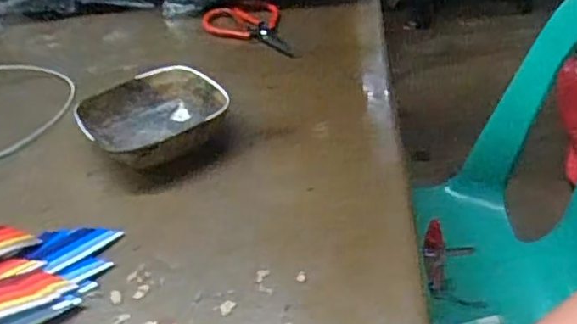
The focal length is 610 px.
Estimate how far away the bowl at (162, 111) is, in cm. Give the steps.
Edge pixels: (95, 146), (223, 87)
Physical size ≈ 13.4 cm
Apparent size = √((223 - 95)² + (146 - 87)²) = 141 px
Distance = focal length · physical size / apparent size = 610 · 13.4 / 141 = 58.0 cm
